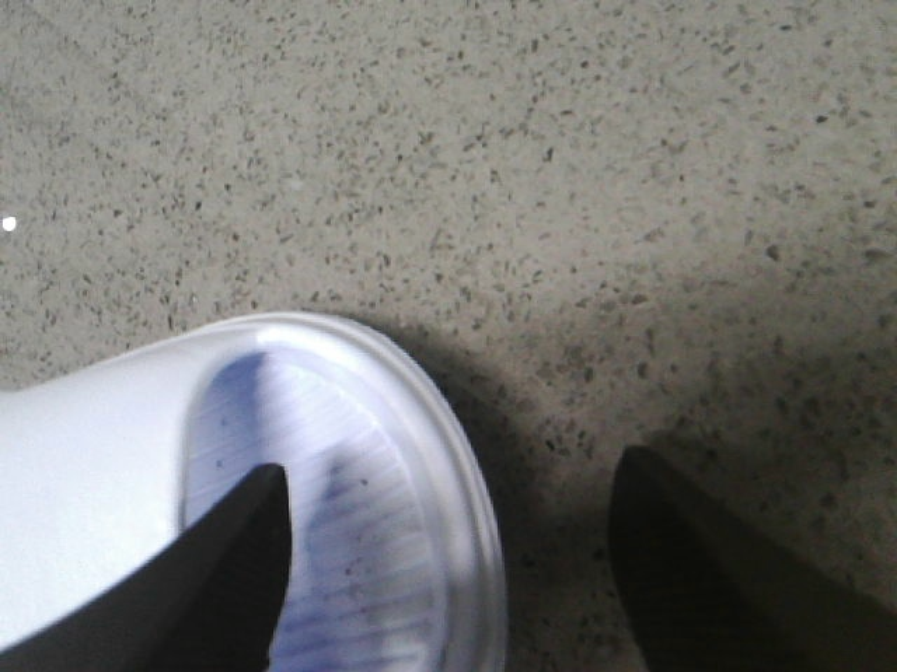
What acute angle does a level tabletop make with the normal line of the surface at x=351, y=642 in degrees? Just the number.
82

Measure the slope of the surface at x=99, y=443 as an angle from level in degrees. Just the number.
17

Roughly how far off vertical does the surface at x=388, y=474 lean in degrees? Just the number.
60

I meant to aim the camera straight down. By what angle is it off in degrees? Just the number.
29

